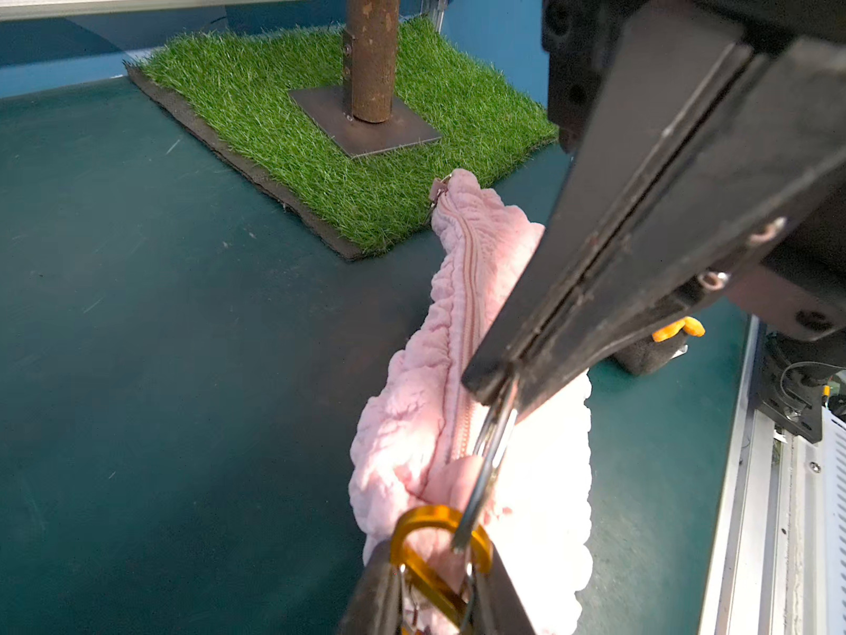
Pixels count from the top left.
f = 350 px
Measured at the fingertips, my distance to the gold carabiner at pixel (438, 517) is 16 millimetres.
